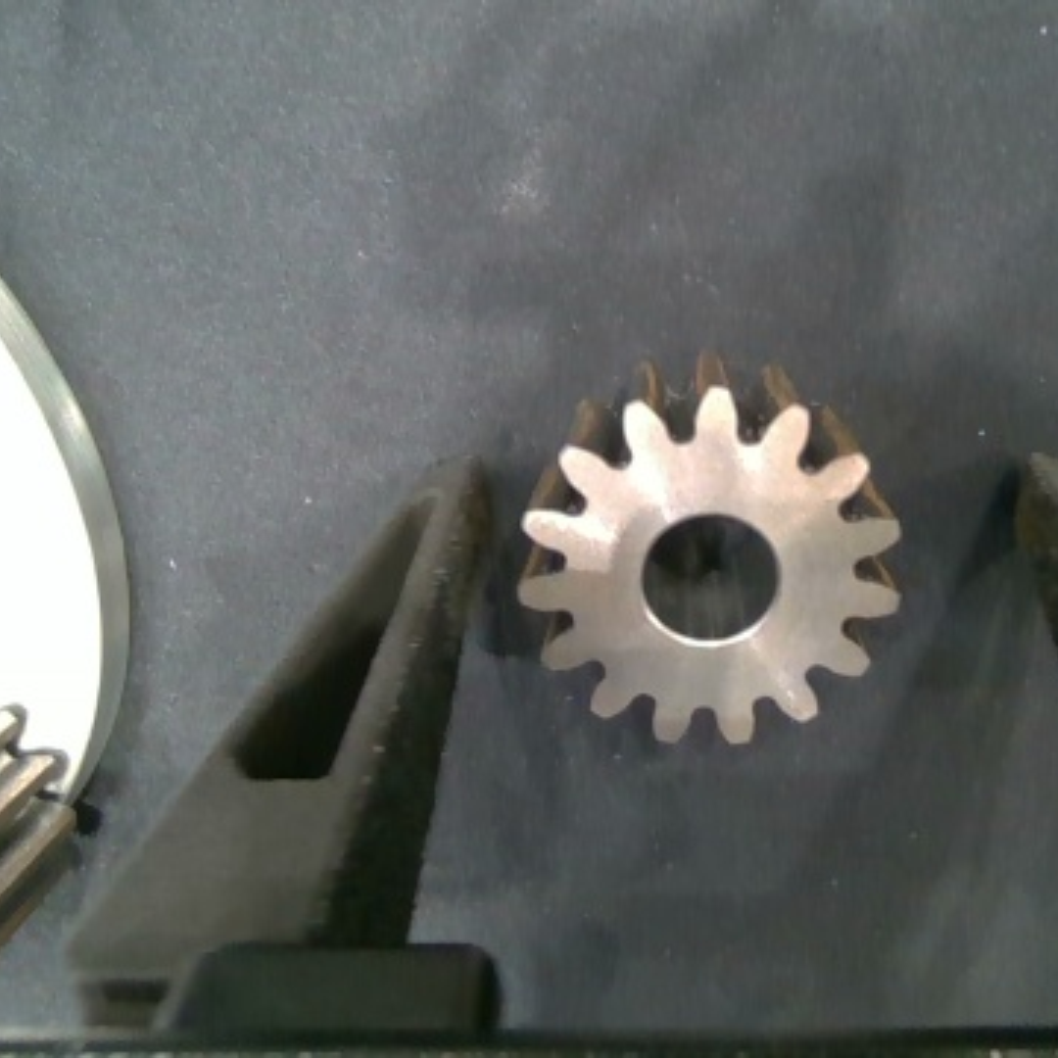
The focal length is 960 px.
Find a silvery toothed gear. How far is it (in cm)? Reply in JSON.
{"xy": [730, 559], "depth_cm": 12.7}
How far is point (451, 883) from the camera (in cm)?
14.8
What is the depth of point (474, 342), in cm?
12.0
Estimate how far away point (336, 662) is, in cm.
9.2
